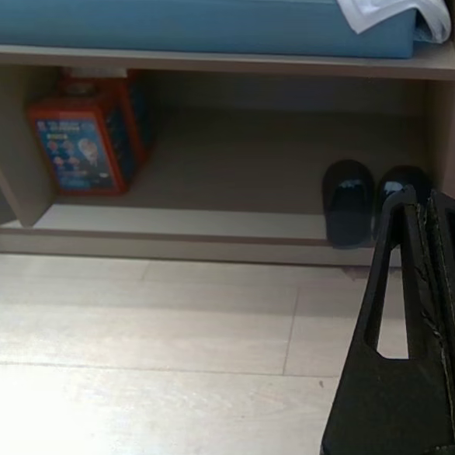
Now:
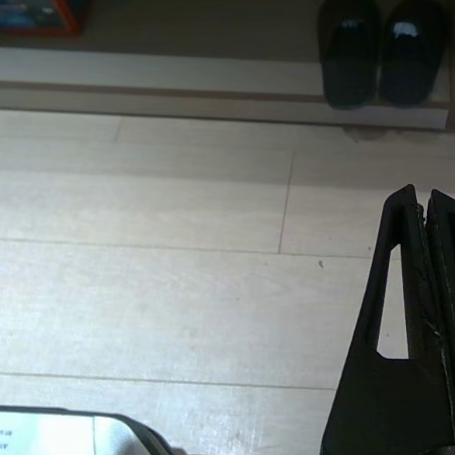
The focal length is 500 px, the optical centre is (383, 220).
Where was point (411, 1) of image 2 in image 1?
[399, 168]
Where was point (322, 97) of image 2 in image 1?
[325, 240]
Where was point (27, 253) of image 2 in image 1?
[49, 376]
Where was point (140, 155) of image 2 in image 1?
[163, 291]
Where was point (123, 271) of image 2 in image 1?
[136, 392]
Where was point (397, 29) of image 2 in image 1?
[387, 187]
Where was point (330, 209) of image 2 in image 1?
[330, 335]
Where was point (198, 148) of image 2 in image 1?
[214, 285]
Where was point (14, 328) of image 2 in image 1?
[25, 446]
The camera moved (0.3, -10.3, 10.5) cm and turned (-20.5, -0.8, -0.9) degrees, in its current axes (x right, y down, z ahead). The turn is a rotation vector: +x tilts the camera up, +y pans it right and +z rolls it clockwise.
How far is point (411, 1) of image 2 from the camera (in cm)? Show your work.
In image 1: (399, 168)
Lens distortion: small
Corrected for the turn = (399, 168) rotated by (20.5, 0.8, 0.9) degrees = (411, -28)
Parallax in y = -28 − 1 = -29 px
Pixels from centre = -28 − 220 = -248 px
Depth = (focal length × move down − pixels from centre × move ahead) ÷ parallax = (500 × (-10.3) − (-248) × 10.5) ÷ (-29) = (-5150 − (-2604)) ÷ (-29) = -2546 ÷ (-29) = 87.8 cm
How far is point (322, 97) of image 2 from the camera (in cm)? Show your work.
In image 1: (325, 240)
Lens distortion: small
Corrected for the turn = (325, 240) rotated by (20.5, 0.8, 0.9) degrees = (330, 55)
Parallax in y = 55 − 97 = -42 px
Pixels from centre = 55 − 220 = -165 px
Depth = (focal length × move down − pixels from centre × move ahead) ÷ parallax = (500 × (-10.3) − (-165) × 10.5) ÷ (-42) = (-5150 − (-1732.5)) ÷ (-42) = -3417.5 ÷ (-42) = 81.4 cm
